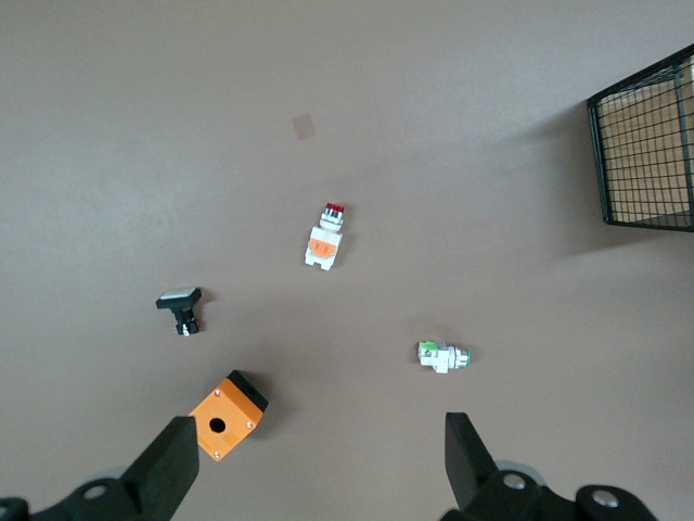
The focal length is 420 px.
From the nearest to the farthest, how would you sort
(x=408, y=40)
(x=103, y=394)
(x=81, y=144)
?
(x=408, y=40) < (x=81, y=144) < (x=103, y=394)

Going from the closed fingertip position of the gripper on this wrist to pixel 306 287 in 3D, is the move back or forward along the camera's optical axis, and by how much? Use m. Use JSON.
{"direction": "forward", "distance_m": 0.399}

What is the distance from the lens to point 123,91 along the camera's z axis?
0.539m

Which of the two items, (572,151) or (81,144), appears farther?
(81,144)

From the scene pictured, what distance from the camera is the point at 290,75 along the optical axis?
52.2 cm

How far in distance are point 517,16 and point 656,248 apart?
1.085ft

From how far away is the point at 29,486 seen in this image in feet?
2.101

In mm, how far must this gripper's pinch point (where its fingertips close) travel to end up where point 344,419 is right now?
451

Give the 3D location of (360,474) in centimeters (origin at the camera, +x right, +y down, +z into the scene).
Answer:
(1.5, 30.0, 59.9)

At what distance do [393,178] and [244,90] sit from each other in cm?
21.8

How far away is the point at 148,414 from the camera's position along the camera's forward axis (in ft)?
1.996

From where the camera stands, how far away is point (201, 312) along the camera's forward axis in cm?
57.9

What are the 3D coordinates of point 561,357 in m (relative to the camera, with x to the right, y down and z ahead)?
(0.278, 0.122, 0.552)

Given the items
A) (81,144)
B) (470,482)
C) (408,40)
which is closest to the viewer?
(470,482)

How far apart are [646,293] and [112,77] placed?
0.740 m

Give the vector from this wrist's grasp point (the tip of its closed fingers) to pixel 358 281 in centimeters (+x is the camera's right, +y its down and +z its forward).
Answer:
(2.1, -4.1, 39.2)

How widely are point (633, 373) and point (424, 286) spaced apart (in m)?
0.299

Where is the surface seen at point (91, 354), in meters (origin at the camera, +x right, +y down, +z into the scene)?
(-0.373, 0.128, 0.600)

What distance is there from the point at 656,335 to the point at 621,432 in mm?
139

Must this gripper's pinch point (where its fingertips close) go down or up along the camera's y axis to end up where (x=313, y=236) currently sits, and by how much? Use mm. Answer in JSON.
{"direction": "up", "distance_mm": 99}

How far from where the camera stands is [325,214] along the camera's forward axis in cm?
52.4

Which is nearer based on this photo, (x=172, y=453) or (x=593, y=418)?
(x=172, y=453)

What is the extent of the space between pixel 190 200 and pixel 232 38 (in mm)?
210

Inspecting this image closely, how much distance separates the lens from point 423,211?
0.536m

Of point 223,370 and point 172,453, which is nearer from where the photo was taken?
point 172,453

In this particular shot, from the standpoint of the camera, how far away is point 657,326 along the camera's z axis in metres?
0.536

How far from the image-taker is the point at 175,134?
54.3 cm
